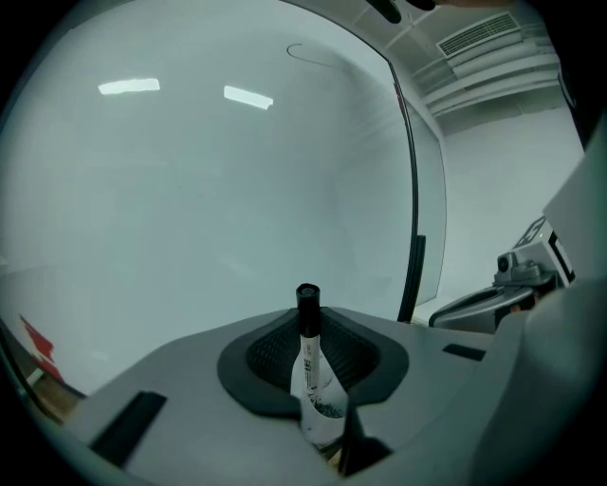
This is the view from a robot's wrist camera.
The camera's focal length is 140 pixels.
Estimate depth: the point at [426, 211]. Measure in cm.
81
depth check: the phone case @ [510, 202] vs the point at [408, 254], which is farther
No phone case in this image
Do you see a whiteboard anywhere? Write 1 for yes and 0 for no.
1
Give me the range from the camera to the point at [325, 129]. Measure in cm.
14
